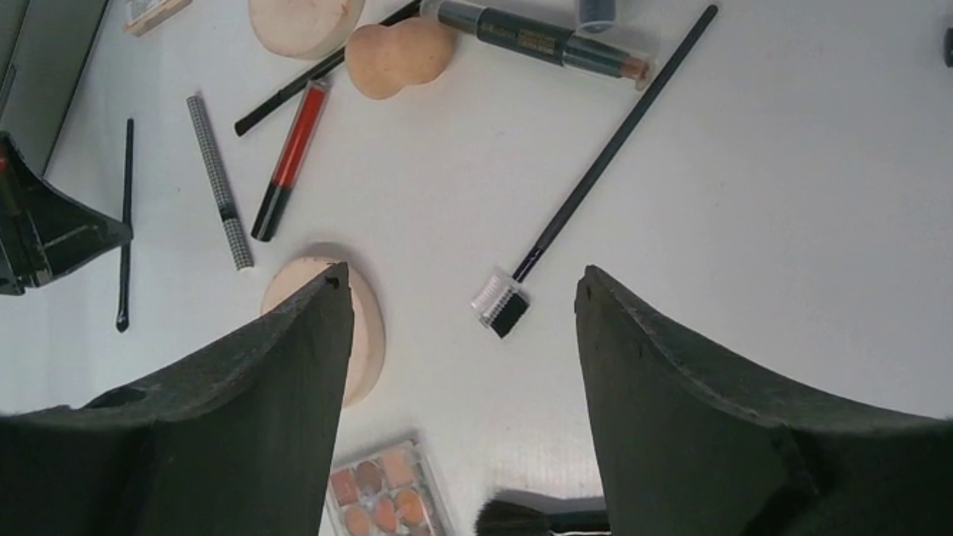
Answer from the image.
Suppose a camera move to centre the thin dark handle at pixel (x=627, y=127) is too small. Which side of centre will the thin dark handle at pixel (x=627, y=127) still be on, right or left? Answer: right
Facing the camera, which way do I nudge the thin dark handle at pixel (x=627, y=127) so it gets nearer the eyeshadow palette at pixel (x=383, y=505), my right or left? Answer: right
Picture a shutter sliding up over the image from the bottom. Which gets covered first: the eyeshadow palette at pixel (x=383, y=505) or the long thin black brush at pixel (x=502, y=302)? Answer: the eyeshadow palette
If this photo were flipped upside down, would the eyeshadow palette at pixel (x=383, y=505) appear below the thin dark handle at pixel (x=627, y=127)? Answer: no
